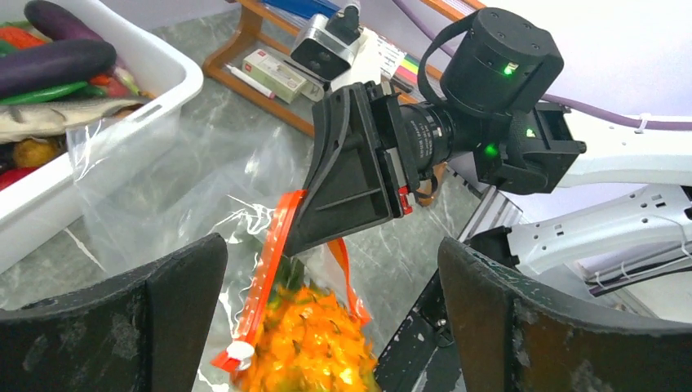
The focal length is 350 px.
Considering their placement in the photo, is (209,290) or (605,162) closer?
(209,290)

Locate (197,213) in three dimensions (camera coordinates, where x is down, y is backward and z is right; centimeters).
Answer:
(2.2, -51.2, -21.5)

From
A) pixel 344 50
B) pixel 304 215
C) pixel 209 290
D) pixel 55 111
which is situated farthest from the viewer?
pixel 55 111

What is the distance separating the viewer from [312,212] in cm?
24.2

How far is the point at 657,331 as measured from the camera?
1.73 inches

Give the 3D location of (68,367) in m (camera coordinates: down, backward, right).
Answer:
(0.031, -0.064, -0.051)

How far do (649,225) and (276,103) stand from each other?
579mm

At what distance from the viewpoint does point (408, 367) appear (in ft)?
1.654

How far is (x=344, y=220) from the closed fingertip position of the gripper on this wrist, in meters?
0.103

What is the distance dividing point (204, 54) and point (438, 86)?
1.504 ft

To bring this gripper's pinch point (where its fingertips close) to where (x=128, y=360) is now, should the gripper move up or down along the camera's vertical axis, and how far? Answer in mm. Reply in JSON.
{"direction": "down", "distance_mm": 20}

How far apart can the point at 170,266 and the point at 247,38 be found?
704 mm

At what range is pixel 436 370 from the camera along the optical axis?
0.514m

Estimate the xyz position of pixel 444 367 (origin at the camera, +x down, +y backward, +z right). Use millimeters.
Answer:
(252, -521, 147)

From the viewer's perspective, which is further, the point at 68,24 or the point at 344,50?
the point at 68,24

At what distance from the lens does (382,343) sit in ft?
1.674

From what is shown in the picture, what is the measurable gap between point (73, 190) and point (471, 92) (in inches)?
16.63

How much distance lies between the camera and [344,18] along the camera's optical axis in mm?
253

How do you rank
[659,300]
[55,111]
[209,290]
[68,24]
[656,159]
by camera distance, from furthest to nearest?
[659,300]
[68,24]
[55,111]
[656,159]
[209,290]

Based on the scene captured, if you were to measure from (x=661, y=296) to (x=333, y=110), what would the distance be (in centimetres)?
91.5

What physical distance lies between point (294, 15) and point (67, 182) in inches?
17.07

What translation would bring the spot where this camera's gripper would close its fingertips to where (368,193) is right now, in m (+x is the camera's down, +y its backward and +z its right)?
(-0.020, -0.102, 0.023)

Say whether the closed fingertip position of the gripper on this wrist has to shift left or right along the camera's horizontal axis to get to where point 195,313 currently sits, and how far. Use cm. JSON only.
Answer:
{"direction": "left", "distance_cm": 4.4}

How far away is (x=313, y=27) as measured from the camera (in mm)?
251

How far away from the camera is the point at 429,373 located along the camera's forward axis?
0.508 meters

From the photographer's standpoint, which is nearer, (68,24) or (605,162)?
(605,162)

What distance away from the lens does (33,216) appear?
35.7cm
